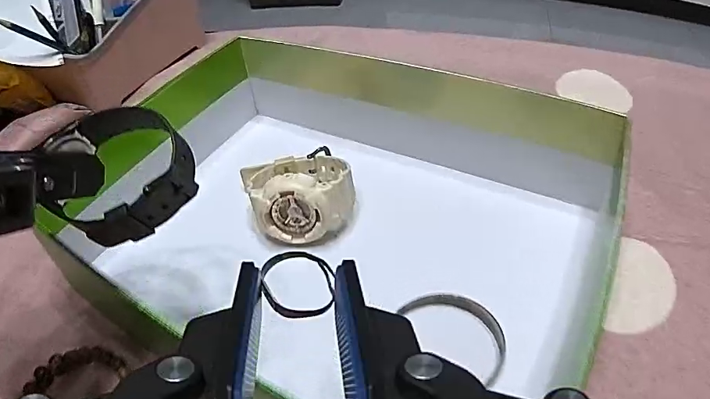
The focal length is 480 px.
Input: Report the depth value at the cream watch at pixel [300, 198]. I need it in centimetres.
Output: 25.9 cm
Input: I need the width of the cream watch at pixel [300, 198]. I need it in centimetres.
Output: 6.1 cm
